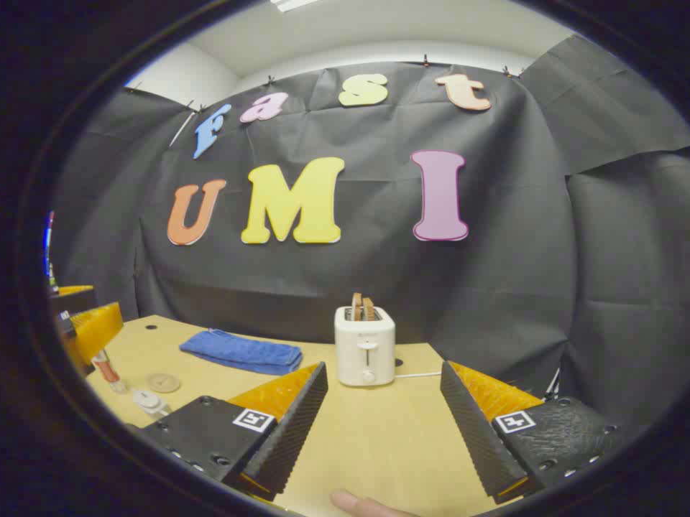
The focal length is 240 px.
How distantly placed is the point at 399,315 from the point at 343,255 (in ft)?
0.85

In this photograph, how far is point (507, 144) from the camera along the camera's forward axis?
511 millimetres

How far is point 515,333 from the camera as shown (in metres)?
0.49

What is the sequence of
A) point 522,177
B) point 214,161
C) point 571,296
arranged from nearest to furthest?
point 571,296, point 522,177, point 214,161

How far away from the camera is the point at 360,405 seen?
35.1 centimetres

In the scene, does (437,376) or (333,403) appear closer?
(333,403)

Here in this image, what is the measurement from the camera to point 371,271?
0.64 metres

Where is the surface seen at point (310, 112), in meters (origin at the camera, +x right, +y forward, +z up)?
(-0.175, 0.750, 0.664)

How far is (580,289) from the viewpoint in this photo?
376 millimetres

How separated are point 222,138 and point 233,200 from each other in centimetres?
44.8

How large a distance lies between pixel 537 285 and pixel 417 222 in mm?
404

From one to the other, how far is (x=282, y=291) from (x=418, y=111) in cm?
83.4

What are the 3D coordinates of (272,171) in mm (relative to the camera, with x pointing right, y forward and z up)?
(-268, 740, 343)

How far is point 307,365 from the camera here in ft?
1.77

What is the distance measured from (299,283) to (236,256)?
0.26 metres

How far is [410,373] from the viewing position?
46.8 cm

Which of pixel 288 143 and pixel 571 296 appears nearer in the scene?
pixel 571 296

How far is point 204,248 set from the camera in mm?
756

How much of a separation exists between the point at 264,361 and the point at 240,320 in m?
0.27

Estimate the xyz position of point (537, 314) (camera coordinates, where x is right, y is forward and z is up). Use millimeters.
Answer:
(528, 455, -181)

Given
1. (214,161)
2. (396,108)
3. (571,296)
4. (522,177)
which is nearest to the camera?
(571,296)

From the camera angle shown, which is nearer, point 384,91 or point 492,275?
point 492,275

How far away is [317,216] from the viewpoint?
0.69 m
